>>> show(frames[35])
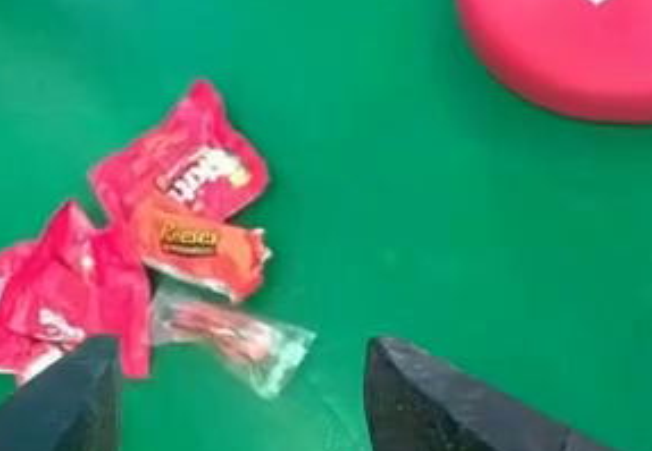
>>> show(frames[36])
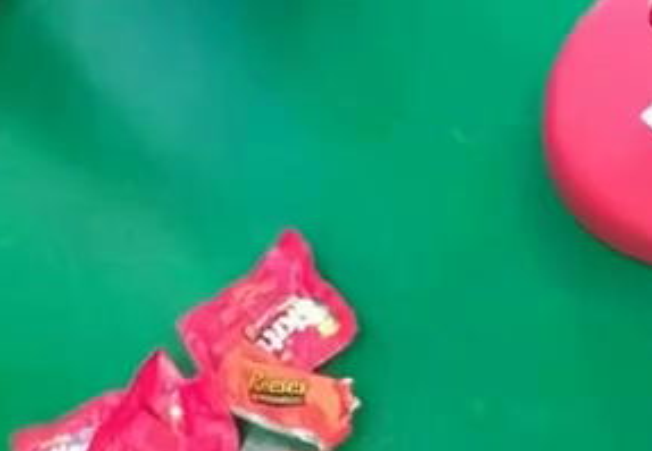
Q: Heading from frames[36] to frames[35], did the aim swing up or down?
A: down
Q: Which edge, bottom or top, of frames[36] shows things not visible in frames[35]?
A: top
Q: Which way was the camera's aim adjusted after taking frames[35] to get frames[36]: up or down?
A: up
